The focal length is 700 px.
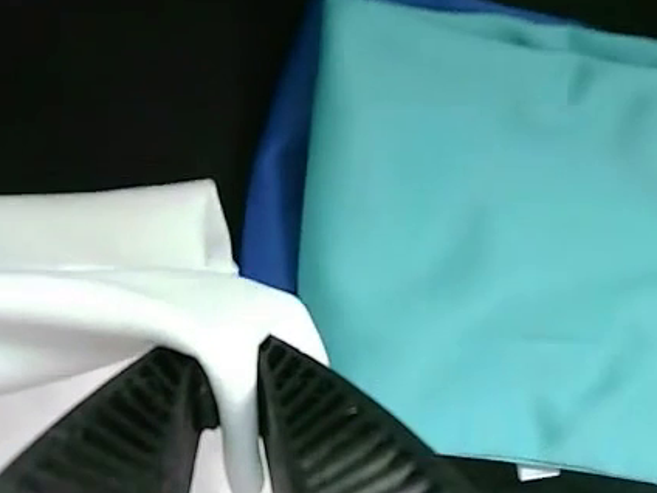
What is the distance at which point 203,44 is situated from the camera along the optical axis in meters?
0.255

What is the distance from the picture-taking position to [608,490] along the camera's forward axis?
28.0cm

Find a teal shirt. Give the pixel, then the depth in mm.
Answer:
(518,230), 232 mm

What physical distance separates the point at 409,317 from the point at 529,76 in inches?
3.52

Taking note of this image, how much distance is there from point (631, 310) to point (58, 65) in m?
0.215

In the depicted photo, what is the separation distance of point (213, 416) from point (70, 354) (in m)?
0.032

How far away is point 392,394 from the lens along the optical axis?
21.7 cm

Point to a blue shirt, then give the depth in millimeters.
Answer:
(285,168), 236 millimeters

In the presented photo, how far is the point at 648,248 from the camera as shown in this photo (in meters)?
0.240

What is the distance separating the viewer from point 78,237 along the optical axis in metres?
0.228

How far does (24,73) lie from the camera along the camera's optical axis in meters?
0.243

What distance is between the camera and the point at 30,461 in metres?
0.091

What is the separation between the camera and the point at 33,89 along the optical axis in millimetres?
244

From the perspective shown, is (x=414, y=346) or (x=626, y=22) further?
(x=626, y=22)

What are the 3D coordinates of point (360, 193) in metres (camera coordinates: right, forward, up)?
(0.010, 0.220, 0.017)

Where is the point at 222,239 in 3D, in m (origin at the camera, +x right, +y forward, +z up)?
(-0.037, 0.244, 0.002)

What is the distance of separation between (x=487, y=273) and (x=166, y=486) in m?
0.154
